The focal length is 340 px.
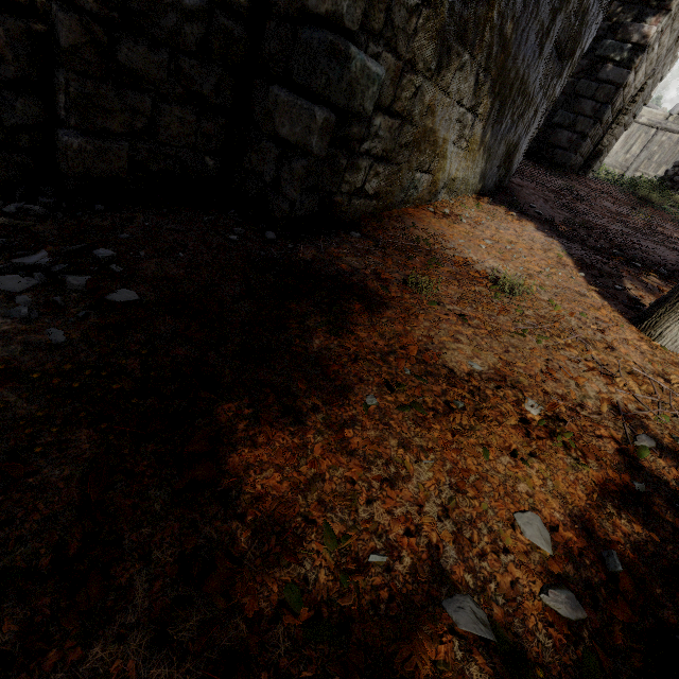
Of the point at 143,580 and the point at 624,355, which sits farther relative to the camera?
the point at 624,355

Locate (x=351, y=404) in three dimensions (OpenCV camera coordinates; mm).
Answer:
(61, 329, 1711)

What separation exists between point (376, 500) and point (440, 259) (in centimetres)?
292

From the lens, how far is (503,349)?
238 centimetres

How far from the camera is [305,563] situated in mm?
1161

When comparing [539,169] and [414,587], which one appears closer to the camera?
[414,587]

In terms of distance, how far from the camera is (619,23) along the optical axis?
8.87m

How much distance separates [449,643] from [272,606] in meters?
0.58

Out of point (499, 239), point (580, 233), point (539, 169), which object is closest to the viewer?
point (499, 239)

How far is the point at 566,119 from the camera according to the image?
32.6ft

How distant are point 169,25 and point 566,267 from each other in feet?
15.7

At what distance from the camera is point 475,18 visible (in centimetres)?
346

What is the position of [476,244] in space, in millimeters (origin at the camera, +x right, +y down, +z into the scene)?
(1758, -1215, 4344)

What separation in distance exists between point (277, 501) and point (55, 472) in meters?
0.78

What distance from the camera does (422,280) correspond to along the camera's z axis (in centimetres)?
291

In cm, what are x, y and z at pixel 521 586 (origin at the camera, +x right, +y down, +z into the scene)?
(67, 91, 125)

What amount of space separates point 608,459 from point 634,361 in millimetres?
1321

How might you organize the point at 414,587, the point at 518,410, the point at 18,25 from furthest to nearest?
the point at 18,25 > the point at 518,410 > the point at 414,587

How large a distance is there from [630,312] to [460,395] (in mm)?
2935

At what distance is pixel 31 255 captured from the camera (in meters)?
2.12

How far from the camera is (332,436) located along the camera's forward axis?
1.54 meters

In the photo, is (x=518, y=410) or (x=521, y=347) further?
(x=521, y=347)

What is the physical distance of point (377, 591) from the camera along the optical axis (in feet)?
3.75
